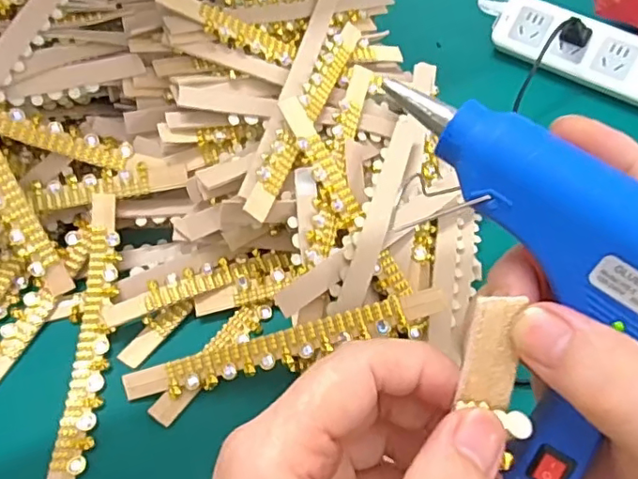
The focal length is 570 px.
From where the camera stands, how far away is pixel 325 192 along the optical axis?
0.378m

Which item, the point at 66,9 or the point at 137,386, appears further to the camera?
the point at 66,9

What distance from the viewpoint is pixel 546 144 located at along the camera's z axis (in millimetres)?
154

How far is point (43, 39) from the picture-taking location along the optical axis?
385mm

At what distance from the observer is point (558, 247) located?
0.151 metres

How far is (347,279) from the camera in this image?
35.5 cm

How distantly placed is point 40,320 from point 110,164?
0.371 feet

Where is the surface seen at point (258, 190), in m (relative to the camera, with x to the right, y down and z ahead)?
(-0.038, -0.032, 0.362)

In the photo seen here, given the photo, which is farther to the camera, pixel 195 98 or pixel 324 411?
pixel 195 98

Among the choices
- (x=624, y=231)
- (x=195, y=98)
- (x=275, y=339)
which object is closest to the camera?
(x=624, y=231)

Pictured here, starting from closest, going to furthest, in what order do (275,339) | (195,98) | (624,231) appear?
1. (624,231)
2. (275,339)
3. (195,98)

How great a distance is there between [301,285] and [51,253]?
17.0 centimetres

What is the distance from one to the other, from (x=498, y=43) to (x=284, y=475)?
0.525 m

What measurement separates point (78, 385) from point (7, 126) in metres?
0.175

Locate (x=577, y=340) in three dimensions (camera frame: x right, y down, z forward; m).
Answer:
(0.066, 0.026, 0.146)

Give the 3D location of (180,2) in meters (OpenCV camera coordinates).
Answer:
(-0.096, -0.164, 0.390)

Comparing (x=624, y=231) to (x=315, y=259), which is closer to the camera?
(x=624, y=231)

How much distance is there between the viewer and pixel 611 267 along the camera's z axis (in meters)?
0.146

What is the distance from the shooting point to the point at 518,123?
0.157m

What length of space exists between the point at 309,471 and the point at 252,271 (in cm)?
25.2

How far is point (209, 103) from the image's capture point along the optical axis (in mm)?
397

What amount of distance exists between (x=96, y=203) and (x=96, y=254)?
3.5 centimetres

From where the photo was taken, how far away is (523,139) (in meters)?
0.155
